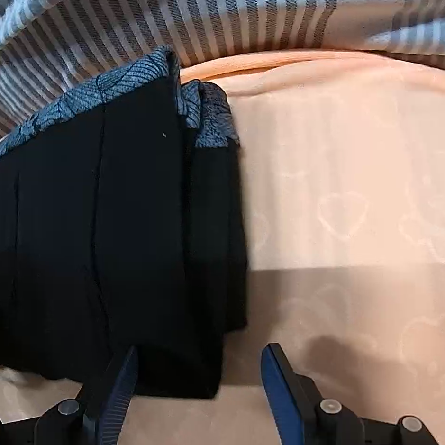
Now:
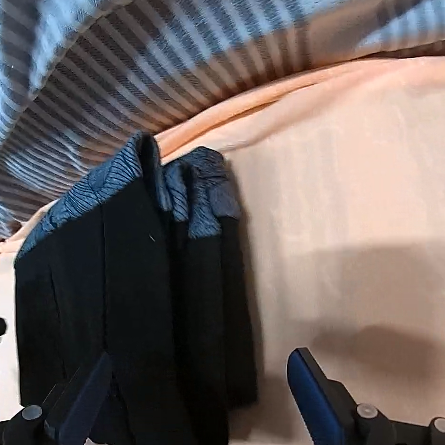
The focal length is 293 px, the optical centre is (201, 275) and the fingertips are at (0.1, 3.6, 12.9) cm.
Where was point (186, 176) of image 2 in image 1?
[201, 94]
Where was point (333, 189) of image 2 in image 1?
[328, 144]
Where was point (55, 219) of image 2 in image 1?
[40, 120]
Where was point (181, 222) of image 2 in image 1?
[193, 129]
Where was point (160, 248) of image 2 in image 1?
[173, 146]
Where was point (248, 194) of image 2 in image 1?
[245, 134]
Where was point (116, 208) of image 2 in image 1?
[125, 103]
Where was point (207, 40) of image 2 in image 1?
out of view
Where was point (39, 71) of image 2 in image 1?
out of view
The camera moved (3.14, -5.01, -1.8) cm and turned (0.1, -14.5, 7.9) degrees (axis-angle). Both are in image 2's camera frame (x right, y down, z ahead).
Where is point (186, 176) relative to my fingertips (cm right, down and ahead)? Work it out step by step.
In image 1: (201, 94)
Lens distortion: too large to triangulate
Depth ≈ 17.0 cm
Right of the camera ≈ -0.9 cm
Down from the camera ≈ -6.0 cm
From the fingertips = (right, down, depth) - fingertips = (-0.9, -6.0, 17.0) - (0.1, 3.6, 12.9) = (-1.0, -9.6, 4.1) cm
If I closed now, would that point be between the fingertips? no
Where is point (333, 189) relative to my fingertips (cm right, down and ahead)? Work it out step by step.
In image 1: (328, 144)
Lens distortion: too large to triangulate
Depth ≈ 16.1 cm
Right of the camera ≈ 8.1 cm
Down from the camera ≈ -5.3 cm
From the fingertips = (right, down, depth) - fingertips = (8.1, -5.3, 16.1) - (0.1, 3.6, 12.9) = (8.0, -8.9, 3.2) cm
If I closed now, would that point be between the fingertips? no
